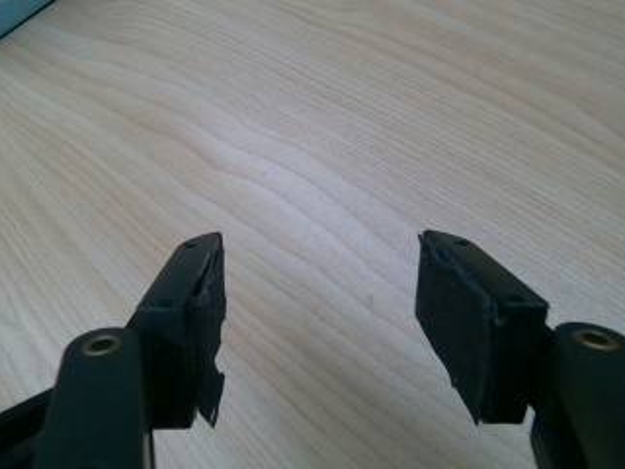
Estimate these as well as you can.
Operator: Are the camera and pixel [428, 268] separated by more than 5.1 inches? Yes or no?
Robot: no
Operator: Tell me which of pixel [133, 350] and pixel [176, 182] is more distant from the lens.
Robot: pixel [176, 182]
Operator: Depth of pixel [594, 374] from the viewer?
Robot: 2.5 inches
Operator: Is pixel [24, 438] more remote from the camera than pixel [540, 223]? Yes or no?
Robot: no
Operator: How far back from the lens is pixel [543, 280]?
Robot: 6.5 inches
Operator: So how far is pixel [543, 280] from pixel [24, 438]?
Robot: 6.6 inches
